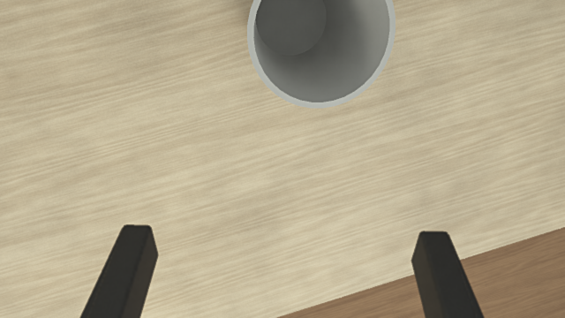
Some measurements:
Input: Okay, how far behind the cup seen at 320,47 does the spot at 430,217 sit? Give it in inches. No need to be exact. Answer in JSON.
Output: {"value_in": 3}
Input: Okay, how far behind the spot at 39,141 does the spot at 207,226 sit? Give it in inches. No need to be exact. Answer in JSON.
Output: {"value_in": 2}
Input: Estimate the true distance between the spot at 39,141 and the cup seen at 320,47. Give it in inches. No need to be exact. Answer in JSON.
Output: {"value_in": 7}
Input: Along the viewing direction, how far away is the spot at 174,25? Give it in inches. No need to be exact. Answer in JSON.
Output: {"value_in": 11}
